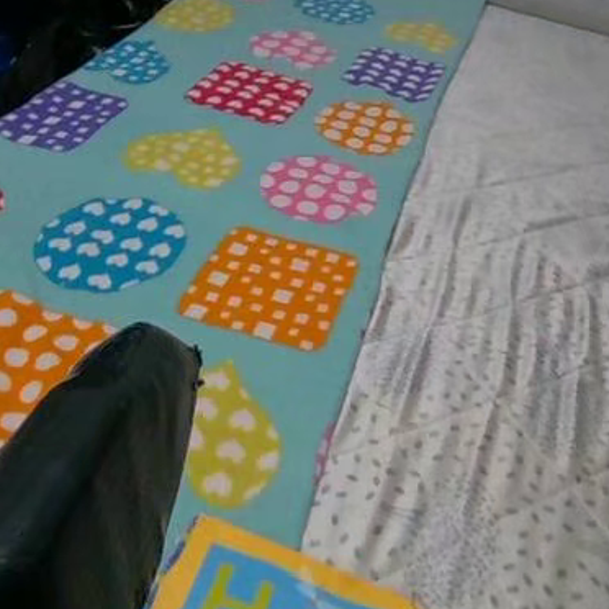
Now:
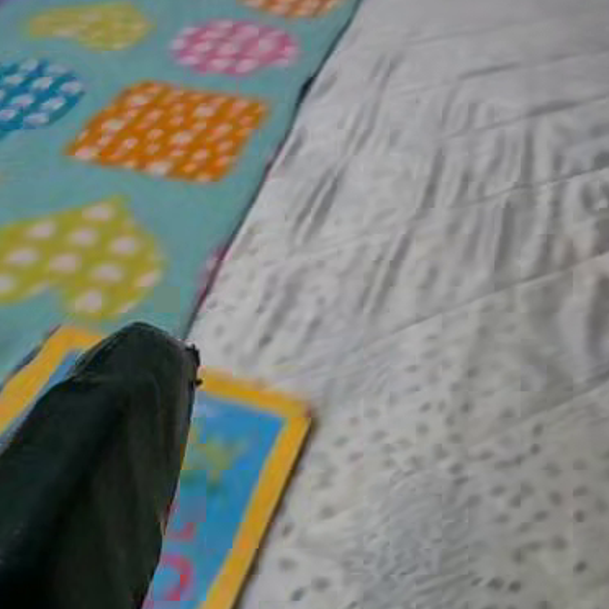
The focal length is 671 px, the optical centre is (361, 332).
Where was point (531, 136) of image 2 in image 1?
[595, 303]
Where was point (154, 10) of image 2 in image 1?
[241, 141]
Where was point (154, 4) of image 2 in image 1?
[241, 133]
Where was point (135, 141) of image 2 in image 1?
[240, 298]
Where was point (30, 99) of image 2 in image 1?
[138, 243]
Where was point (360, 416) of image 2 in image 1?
out of view
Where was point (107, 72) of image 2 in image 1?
[206, 214]
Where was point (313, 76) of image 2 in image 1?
[394, 224]
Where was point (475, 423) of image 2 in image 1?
out of view
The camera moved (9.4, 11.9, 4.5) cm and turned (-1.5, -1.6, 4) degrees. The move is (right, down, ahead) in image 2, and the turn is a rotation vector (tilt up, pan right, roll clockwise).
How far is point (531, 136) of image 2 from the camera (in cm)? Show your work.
In image 1: (595, 303)
Lens distortion: small
Without the rotation = (595, 303) rotated by (1.5, 1.6, -4) degrees = (613, 268)
Disparity in y = 268 − 136 = 132 px
Pixels from centre = 268 − 332 = -64 px
Depth = (focal length × move down − pixels from centre × move ahead) / disparity = (671 × 11.9 − (-64) × 4.5) / 132 = (7984.9 − (-288)) / 132 = 8272.9 / 132 = 62.7 cm
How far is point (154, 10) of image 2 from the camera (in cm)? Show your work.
In image 1: (241, 141)
Lens distortion: small
Without the rotation = (241, 141) rotated by (1.5, 1.6, -4) degrees = (246, 131)
Disparity in y = 131 − 10 = 121 px
Pixels from centre = 131 − 332 = -201 px
Depth = (focal length × move down − pixels from centre × move ahead) / disparity = (671 × 11.9 − (-201) × 4.5) / 121 = (7984.9 − (-904.5)) / 121 = 8889.4 / 121 = 73.5 cm
